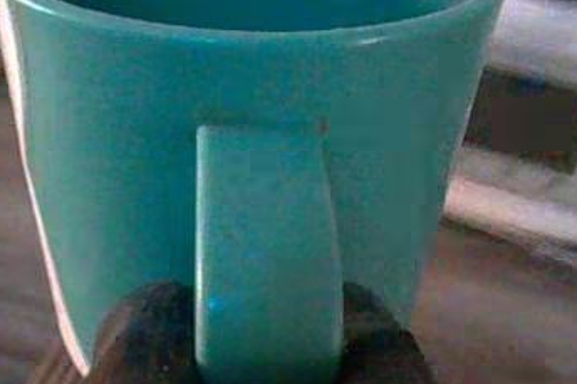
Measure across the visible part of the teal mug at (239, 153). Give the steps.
True span ≈ 6.7 cm
Endpoints: (22, 153), (452, 153)
Span in pixels = 452 - 22 = 430 px
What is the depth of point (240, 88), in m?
0.08
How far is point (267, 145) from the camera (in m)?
0.08
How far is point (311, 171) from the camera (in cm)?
7.5
